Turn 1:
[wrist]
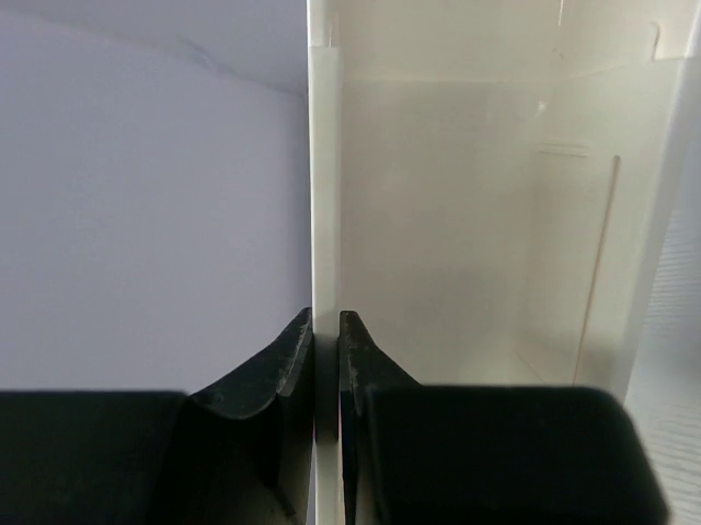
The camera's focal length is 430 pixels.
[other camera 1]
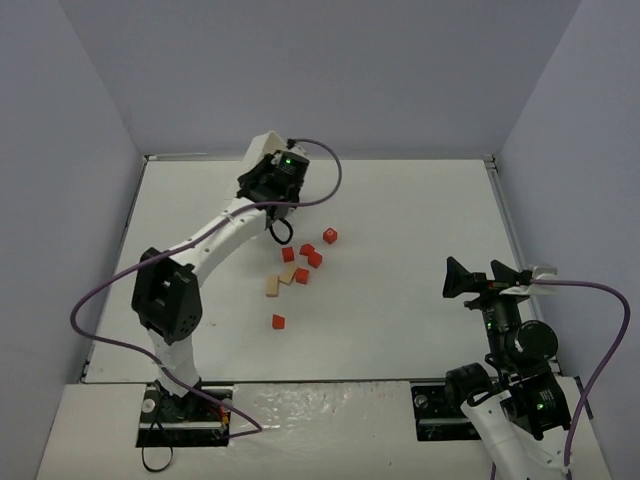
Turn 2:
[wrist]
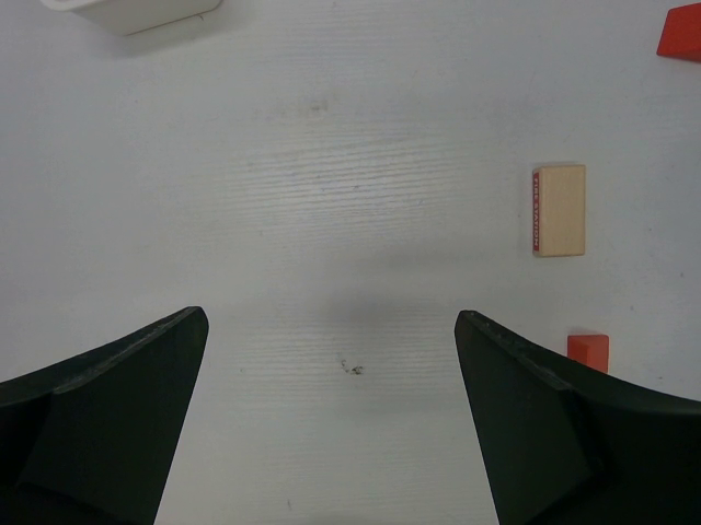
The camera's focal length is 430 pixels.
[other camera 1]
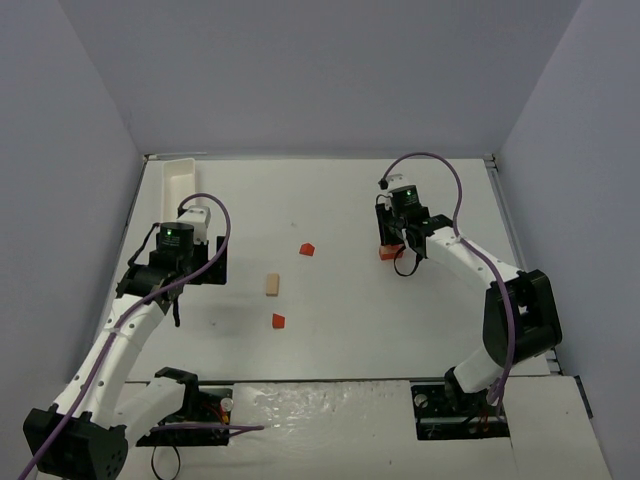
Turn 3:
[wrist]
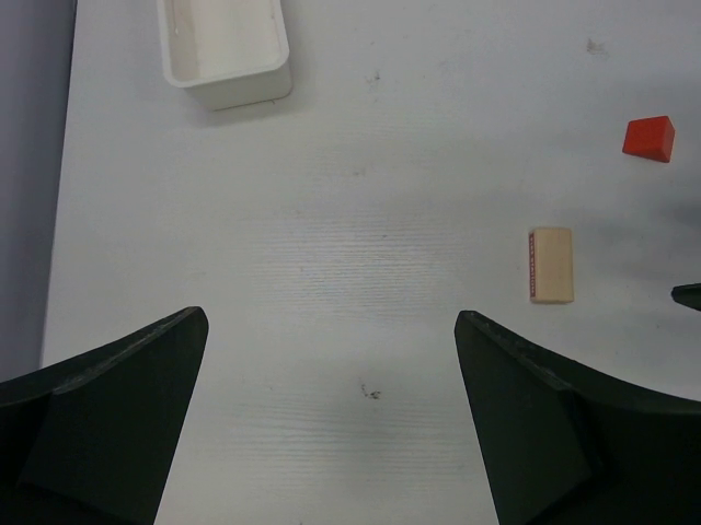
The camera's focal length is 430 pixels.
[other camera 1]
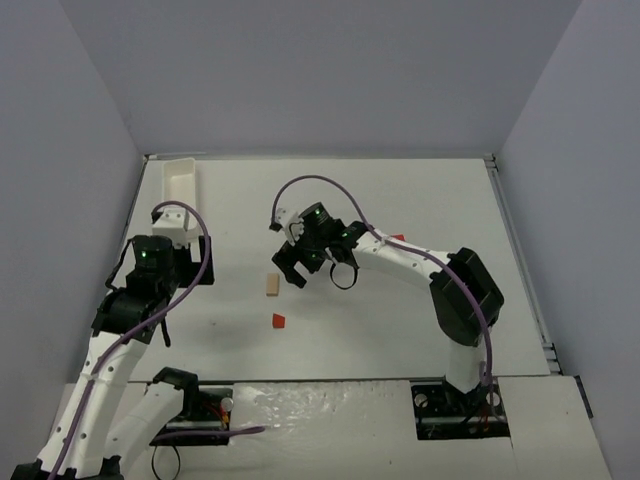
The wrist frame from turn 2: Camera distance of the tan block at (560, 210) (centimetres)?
About 27.6 cm
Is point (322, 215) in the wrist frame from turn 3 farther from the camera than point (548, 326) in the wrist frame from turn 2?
Yes
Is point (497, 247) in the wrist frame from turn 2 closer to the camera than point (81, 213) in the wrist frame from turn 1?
Yes
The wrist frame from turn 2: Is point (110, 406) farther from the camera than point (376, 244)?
No
